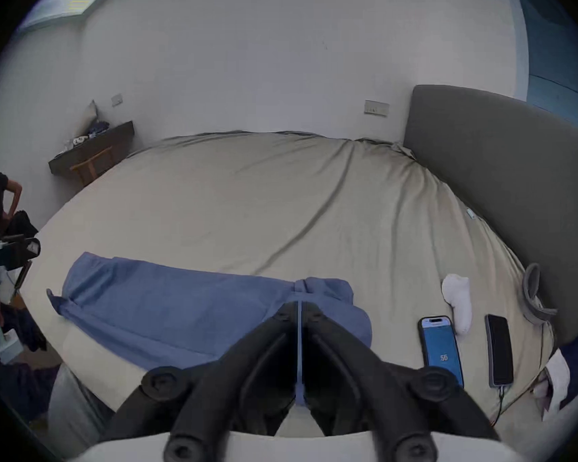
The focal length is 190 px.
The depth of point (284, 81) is 1.012 metres.
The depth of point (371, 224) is 0.458 metres.
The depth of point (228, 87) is 1.049 metres.
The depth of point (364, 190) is 0.600 metres.
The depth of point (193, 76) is 0.975 metres.
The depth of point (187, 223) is 0.454 metres.
